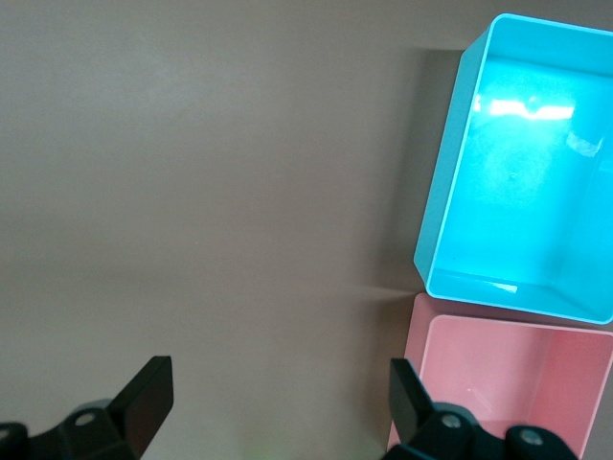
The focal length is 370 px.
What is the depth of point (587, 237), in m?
0.507
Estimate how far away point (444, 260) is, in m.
0.549
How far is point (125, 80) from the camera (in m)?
0.497
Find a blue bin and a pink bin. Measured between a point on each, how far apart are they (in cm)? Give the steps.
Blue bin: at (515, 235), depth: about 54.0 cm
Pink bin: at (515, 371), depth: about 58.5 cm
Gap across the image: about 21.9 cm
Depth gap = 58.5 - 54.0 = 4.5 cm
Straight-line distance = sqrt(gap across the image^2 + depth gap^2) = sqrt(21.9^2 + 4.5^2) = 22.4 cm
